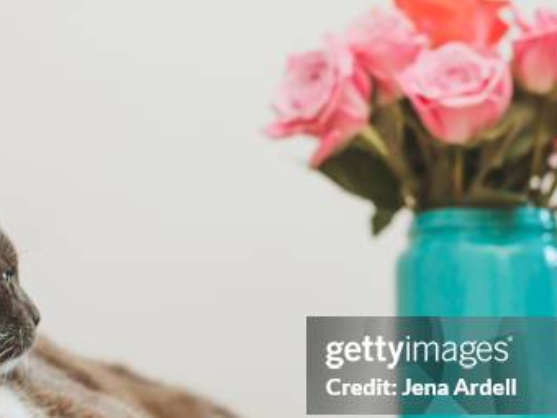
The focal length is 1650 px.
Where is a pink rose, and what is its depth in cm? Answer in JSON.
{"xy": [321, 99], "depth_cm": 98.9}
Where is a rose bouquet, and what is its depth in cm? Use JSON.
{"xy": [480, 112], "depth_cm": 96.9}
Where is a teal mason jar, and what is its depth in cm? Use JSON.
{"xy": [487, 289], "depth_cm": 98.1}
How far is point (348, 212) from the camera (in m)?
1.30
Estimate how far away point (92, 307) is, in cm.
114.8
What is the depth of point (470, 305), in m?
0.98
